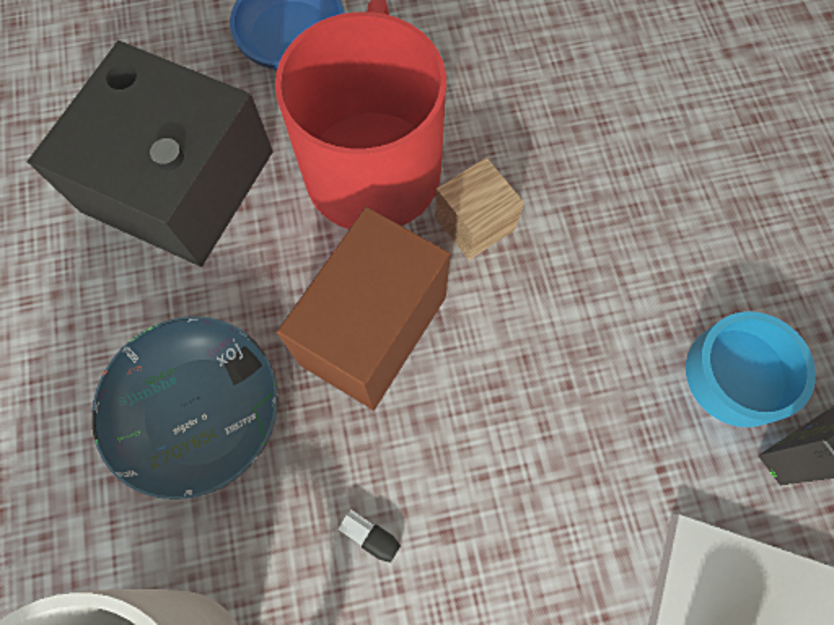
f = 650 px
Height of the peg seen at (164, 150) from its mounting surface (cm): 0.7
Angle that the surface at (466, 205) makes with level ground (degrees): 0
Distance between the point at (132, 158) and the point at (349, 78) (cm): 13.3
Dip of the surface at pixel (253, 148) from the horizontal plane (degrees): 90
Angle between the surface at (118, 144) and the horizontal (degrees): 0
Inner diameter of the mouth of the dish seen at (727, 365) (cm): 5.1
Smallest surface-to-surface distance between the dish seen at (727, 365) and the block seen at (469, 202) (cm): 12.4
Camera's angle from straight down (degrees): 19
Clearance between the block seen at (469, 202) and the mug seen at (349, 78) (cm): 0.8
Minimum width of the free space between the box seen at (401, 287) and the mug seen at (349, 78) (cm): 1.7
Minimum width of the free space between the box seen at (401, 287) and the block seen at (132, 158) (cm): 8.6
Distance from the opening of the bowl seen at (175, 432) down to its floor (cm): 2.2
